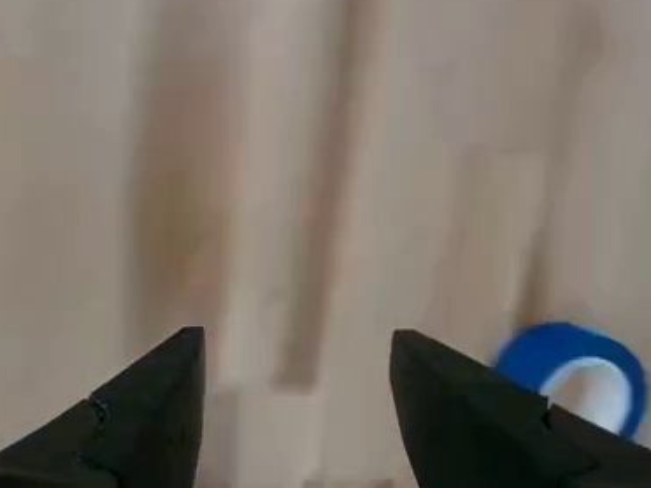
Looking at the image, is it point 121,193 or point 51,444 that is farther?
point 121,193

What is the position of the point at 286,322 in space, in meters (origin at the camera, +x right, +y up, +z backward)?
(-0.018, -0.034, -0.247)

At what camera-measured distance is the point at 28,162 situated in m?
0.209

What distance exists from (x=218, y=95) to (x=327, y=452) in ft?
0.539

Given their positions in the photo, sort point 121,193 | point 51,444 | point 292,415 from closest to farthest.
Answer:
point 51,444 < point 121,193 < point 292,415

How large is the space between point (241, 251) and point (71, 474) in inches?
7.39

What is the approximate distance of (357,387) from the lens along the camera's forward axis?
26.0cm

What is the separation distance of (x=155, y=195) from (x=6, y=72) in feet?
0.238

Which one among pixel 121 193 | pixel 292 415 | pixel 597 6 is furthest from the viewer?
pixel 597 6

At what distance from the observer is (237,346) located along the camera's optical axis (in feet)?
0.792

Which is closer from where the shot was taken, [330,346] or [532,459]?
[532,459]

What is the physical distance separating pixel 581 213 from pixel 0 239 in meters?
0.259

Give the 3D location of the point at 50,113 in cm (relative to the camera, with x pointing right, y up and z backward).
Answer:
(-10.7, 5.1, -21.0)

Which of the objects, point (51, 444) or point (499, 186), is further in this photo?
point (499, 186)

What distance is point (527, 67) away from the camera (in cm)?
27.0

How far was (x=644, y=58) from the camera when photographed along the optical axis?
0.288 metres

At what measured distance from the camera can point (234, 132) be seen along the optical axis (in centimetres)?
23.3

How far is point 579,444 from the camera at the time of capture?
68 millimetres

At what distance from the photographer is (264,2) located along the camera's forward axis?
23.2 centimetres

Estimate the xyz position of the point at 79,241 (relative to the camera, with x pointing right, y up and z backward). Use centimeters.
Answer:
(-9.9, 0.1, -21.8)

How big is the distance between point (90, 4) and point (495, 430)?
0.696 feet

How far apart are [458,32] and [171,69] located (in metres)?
0.126

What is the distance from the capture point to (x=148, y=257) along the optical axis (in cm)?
22.7
